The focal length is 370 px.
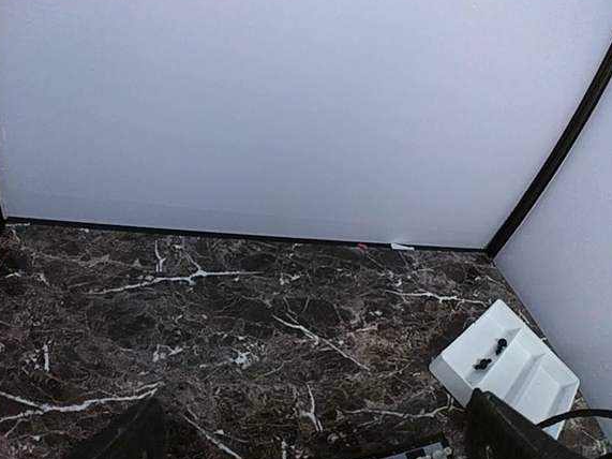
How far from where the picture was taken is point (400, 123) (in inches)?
24.75

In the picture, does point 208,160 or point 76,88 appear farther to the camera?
point 208,160

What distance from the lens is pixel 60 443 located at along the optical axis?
298 mm

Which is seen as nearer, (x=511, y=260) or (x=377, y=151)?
(x=377, y=151)

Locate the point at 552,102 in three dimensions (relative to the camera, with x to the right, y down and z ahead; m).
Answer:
(0.570, -0.293, 0.685)

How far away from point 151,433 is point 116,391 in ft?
1.231

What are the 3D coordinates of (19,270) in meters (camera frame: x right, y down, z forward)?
(-0.432, 0.063, 0.437)

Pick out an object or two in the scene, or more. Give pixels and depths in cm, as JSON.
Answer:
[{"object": "dark marble table", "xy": [190, 323], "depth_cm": 49.1}]

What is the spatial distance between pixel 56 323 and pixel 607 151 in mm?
1135

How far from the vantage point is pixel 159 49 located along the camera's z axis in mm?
438

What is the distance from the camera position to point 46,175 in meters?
0.499

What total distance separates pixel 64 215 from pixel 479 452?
67.5 centimetres

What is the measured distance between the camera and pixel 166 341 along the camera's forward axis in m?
0.456

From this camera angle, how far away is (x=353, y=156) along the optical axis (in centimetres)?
65.0

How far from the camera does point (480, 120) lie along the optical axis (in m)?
0.668

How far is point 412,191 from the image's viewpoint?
74.7 centimetres

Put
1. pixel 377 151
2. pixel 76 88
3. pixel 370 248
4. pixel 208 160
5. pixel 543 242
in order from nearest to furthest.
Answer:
pixel 76 88 → pixel 208 160 → pixel 377 151 → pixel 370 248 → pixel 543 242

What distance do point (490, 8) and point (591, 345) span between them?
2.534ft
